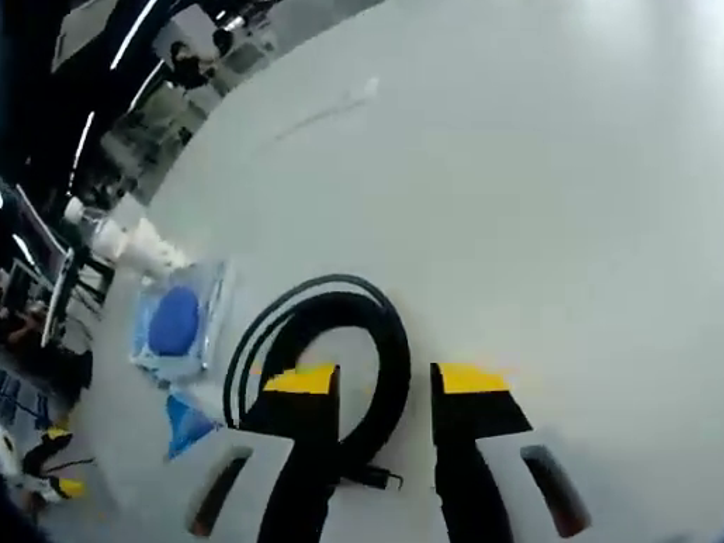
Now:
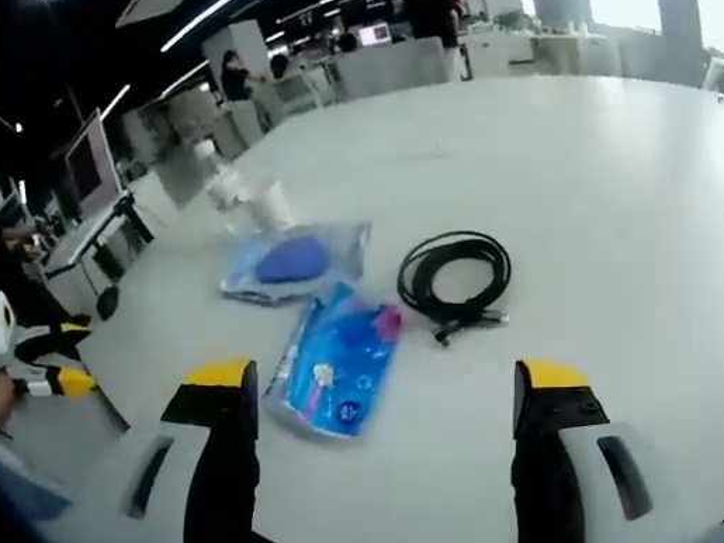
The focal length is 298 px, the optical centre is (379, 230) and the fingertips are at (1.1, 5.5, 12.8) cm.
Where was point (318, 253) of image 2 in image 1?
[192, 310]
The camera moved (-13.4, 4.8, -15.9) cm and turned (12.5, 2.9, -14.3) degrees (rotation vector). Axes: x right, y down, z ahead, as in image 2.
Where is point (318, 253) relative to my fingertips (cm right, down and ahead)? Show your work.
Same point in image 1: (192, 310)
Lens distortion: too large to triangulate
Estimated depth ≈ 36.3 cm
Right of the camera ≈ -7.6 cm
Down from the camera ≈ 2.9 cm
Offset = (right, down, depth) - fingertips = (-7.6, 2.9, 36.3) - (1.1, 5.5, 12.8) = (-8.7, -2.6, 23.5) cm
Between the fingers? no
